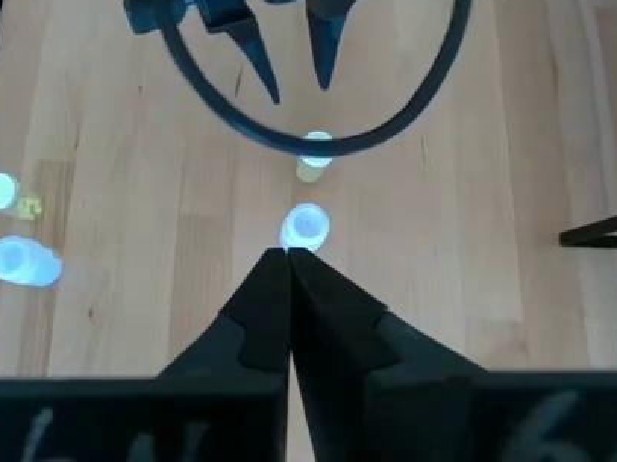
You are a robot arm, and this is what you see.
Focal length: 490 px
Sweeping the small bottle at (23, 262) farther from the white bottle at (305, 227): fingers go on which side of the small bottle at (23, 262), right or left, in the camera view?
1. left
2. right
2

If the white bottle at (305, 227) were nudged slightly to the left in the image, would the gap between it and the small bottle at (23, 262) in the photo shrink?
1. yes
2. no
1

